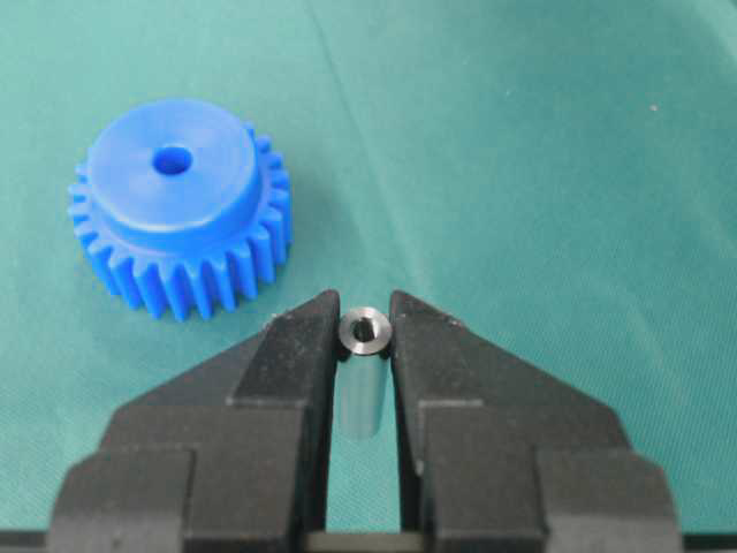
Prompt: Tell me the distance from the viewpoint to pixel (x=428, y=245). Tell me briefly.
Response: 30.0 centimeters.

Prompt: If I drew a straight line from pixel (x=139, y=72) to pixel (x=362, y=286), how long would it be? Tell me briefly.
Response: Somewhere around 15.1 centimeters.

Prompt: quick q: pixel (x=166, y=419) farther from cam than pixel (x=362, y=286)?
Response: No.

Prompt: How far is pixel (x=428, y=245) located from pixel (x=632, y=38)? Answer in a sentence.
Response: I'd say 16.7 centimeters.

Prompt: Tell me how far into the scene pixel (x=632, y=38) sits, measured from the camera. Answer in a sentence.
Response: The depth is 37.1 centimeters.

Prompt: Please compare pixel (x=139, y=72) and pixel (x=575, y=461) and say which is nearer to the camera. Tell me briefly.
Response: Pixel (x=575, y=461), by the look of it.

